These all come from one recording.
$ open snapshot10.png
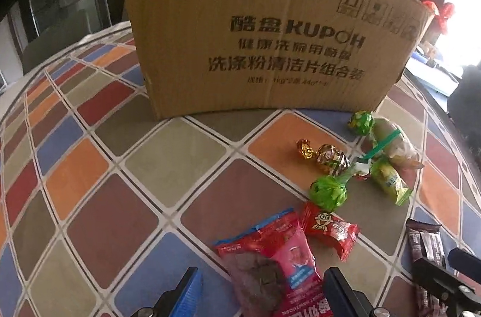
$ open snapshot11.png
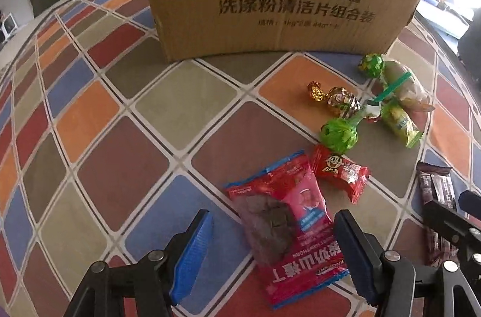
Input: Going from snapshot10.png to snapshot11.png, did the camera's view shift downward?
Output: yes
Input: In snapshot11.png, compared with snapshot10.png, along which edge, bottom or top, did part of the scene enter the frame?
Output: bottom
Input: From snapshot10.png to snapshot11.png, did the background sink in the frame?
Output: no
